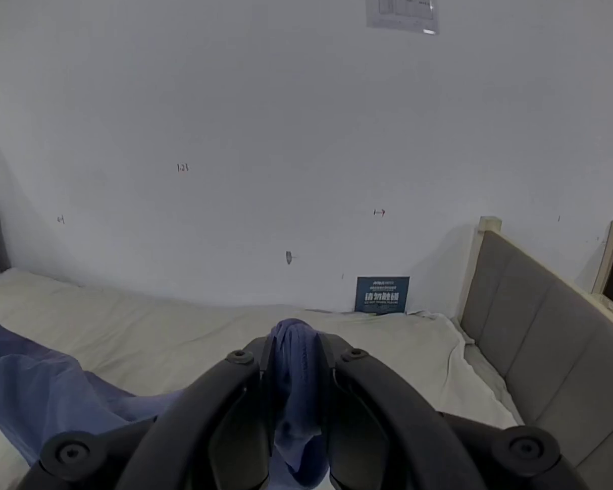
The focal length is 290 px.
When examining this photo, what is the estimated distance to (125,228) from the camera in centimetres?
91.1

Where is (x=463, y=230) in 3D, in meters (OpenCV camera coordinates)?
(0.517, -0.037, 0.857)

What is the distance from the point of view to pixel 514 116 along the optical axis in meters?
0.709

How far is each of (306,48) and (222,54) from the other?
0.252 meters

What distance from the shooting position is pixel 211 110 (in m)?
0.761

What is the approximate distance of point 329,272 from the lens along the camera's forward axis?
3.043ft

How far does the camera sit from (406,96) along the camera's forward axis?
720 millimetres

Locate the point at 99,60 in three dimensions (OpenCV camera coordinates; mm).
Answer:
(-738, -634, 691)

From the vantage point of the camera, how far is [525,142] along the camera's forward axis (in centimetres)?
73.5

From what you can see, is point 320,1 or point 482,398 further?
point 320,1

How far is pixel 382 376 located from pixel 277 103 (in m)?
0.809

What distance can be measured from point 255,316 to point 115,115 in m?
0.832

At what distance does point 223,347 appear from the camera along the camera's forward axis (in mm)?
742

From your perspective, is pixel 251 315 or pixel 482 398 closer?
pixel 482 398

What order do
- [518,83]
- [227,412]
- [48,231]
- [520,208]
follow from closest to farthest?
[227,412] < [518,83] < [520,208] < [48,231]

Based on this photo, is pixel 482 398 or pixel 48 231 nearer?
pixel 482 398

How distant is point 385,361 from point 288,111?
2.398 feet

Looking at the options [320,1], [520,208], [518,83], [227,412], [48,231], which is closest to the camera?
[227,412]

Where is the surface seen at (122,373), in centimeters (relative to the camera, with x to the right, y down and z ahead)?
(-45.8, 33.9, 58.9)

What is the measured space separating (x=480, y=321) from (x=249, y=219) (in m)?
0.754

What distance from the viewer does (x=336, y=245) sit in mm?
893

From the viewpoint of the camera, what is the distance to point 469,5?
0.586 metres

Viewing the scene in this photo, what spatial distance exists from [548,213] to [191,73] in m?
1.324
